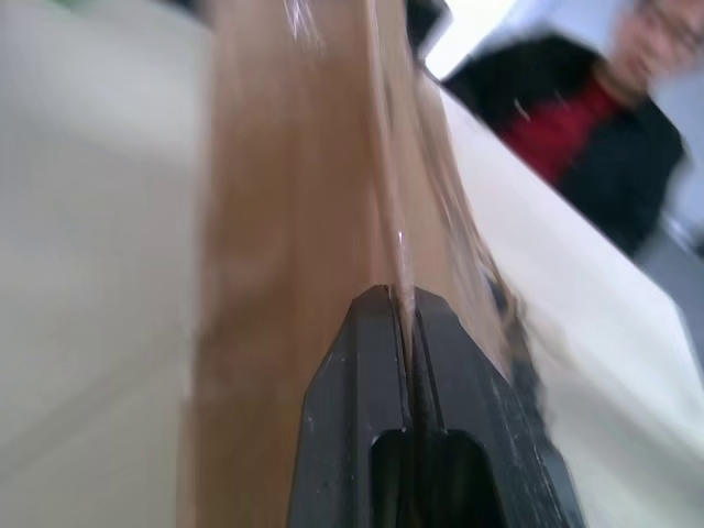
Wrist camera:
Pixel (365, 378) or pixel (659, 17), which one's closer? pixel (365, 378)
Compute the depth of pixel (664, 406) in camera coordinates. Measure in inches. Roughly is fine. approximately 15 in
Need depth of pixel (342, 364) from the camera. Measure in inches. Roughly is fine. approximately 3 in
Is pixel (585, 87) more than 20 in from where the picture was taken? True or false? true
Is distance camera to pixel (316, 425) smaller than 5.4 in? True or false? true
